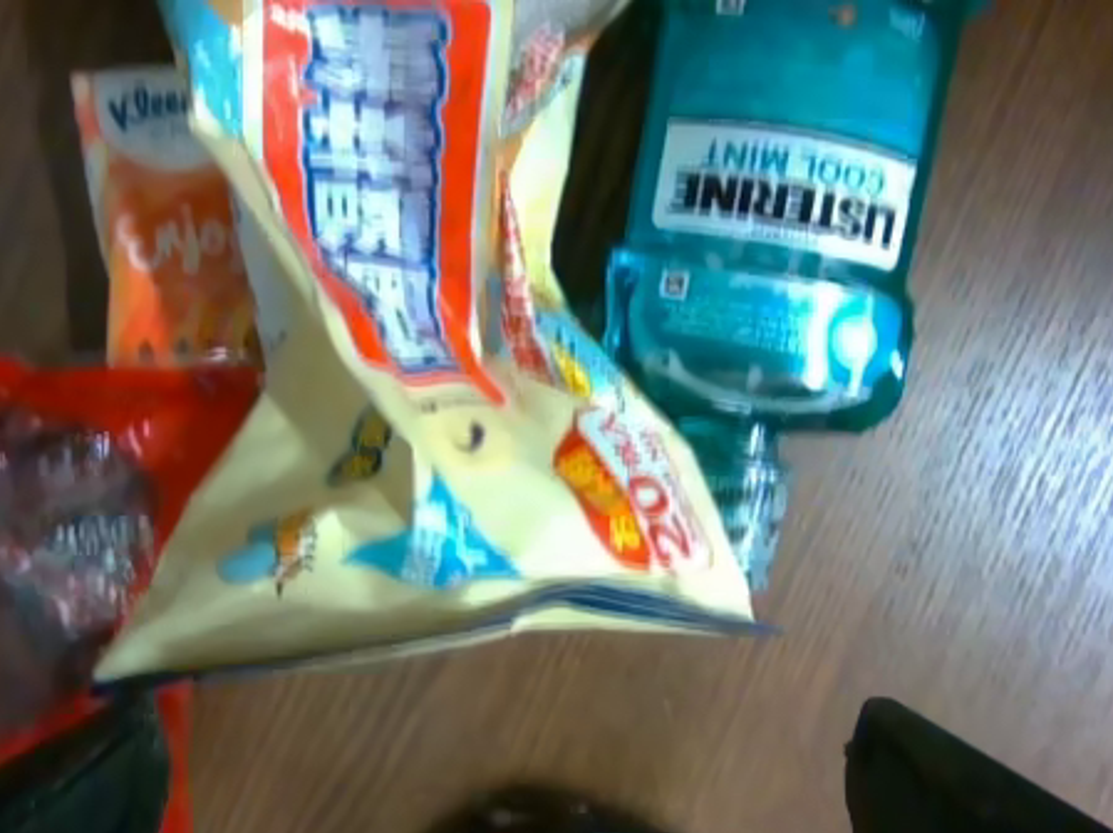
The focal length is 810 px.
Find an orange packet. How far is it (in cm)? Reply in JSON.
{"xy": [164, 224], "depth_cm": 18.1}
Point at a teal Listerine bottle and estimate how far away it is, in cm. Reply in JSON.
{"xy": [784, 224], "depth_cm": 17.5}
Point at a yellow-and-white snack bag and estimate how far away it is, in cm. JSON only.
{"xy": [412, 373], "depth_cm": 14.0}
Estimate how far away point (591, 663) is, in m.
0.220
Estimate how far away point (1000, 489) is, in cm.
21.7
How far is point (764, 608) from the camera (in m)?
0.219
